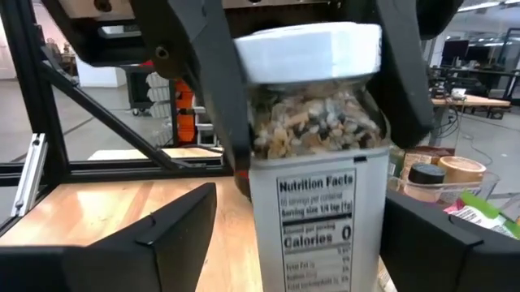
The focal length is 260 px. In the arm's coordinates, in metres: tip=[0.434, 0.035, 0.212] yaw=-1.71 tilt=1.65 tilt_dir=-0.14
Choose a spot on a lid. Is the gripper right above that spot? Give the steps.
Lid: pixel (313, 55)
Going straight down, the gripper lands: below the image
Gap right in the image ≈ 0.003 m
Gap up in the image ≈ -0.033 m (measured in the arm's xy plane; from this camera angle, the point appears above the landing spot)
Image right, in the arm's axes = (cos(yaw), sin(yaw)) = (cos(-1.71), sin(-1.71)) = (-0.139, -0.990)
Image up, in the arm's axes = (-sin(yaw), cos(yaw)) = (0.990, -0.139)
Move = gap right × image right + gap up × image up = 0.003 × (-0.139, -0.990) + (-0.033) × (0.990, -0.139) = (-0.033, 0.002) m
New position = tip + move = (0.434, 0.035) + (-0.033, 0.002) = (0.401, 0.037) m
Length of the move = √((-0.033)² + 0.002²) = 0.033 m
Lined up (within 0.02 m)? 0.033 ≥ 0.02, so no
